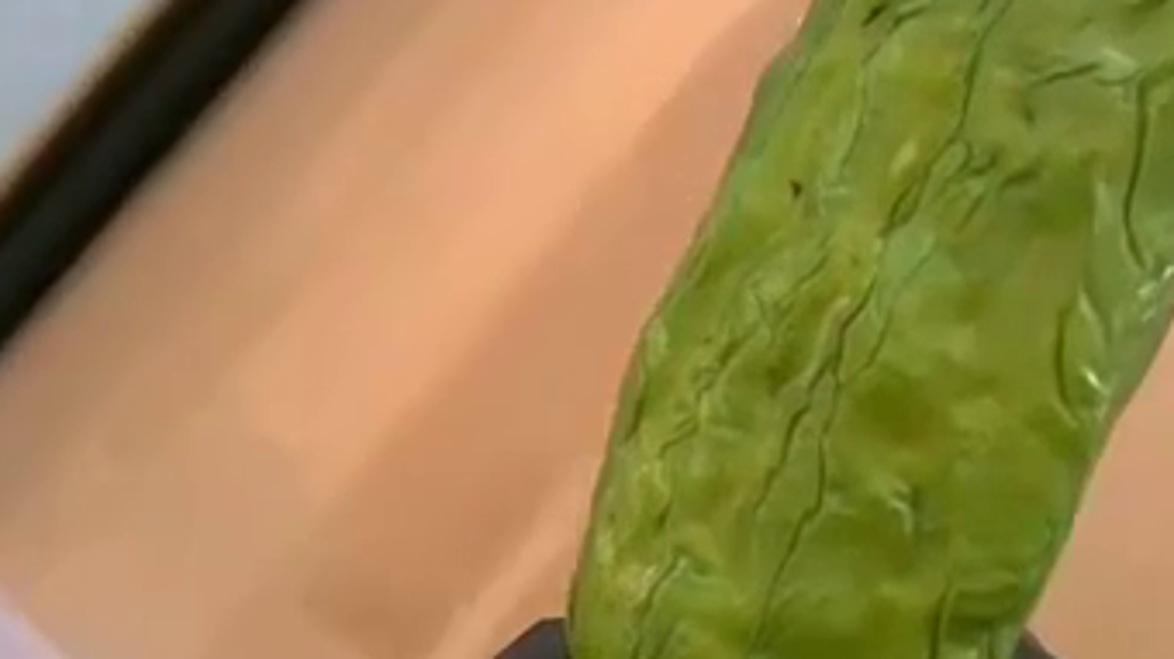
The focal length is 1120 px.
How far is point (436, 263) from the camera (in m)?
0.31
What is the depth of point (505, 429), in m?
0.30
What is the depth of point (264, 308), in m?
0.31
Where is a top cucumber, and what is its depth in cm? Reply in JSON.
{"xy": [996, 160], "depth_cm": 8.3}
